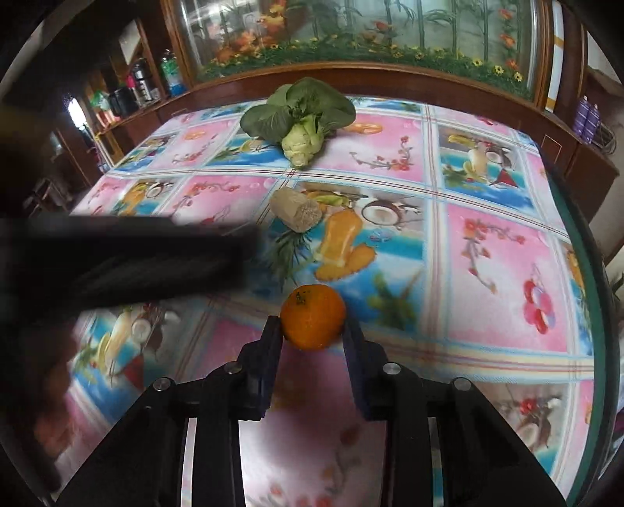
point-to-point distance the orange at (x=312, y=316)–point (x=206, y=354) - 3.1 inches.
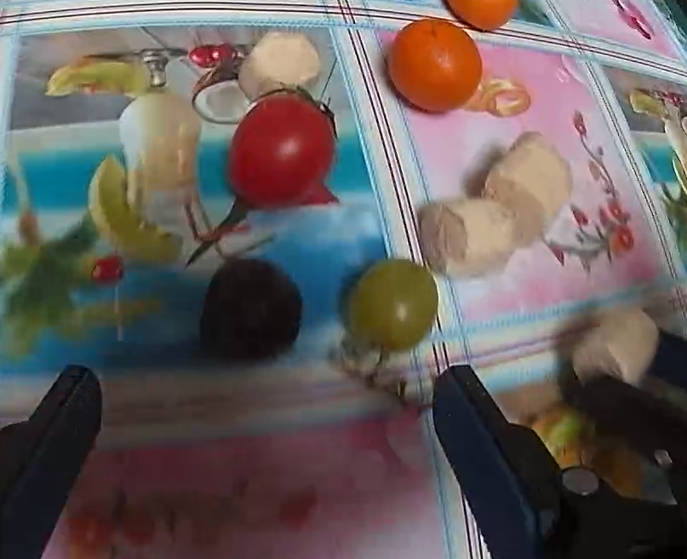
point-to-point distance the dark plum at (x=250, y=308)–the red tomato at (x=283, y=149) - 1.8 inches.
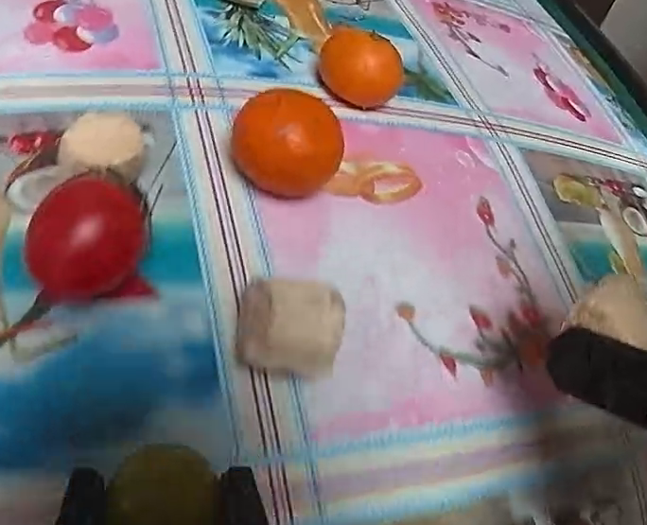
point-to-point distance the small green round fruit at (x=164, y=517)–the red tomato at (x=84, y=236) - 2.7 inches.
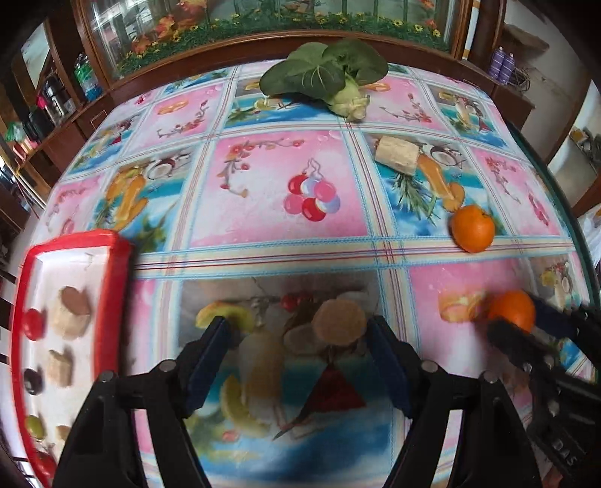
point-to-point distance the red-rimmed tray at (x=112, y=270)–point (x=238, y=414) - 4.5 inches.
